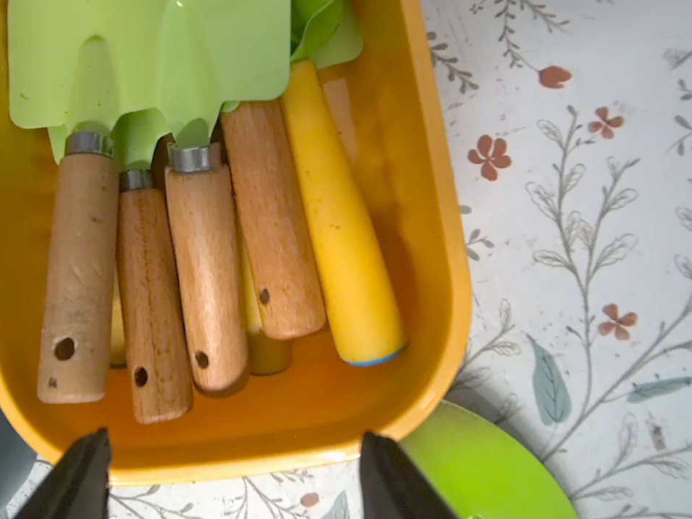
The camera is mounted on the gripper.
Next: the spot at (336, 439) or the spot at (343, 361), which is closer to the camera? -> spot at (336, 439)
